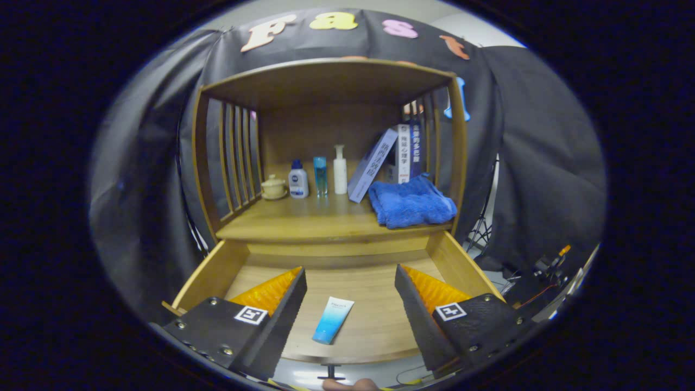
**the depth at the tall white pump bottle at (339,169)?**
About 22.5 inches.

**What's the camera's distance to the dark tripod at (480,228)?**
About 41.3 inches.

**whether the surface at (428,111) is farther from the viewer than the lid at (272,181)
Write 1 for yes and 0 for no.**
0

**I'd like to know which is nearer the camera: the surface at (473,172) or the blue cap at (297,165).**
The blue cap at (297,165).

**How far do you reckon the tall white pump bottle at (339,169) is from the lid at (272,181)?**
About 8.8 inches.

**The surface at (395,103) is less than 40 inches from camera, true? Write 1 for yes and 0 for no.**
1

